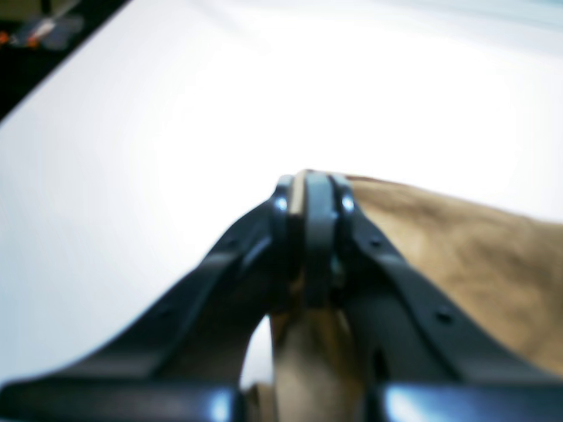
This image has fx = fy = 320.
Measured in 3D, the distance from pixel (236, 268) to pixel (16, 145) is 333 millimeters.
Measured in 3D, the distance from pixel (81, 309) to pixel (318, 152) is 210 millimeters.
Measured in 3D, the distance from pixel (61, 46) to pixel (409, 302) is 1001 millimeters.
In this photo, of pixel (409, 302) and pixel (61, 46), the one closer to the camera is pixel (409, 302).
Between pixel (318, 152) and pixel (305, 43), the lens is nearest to pixel (318, 152).
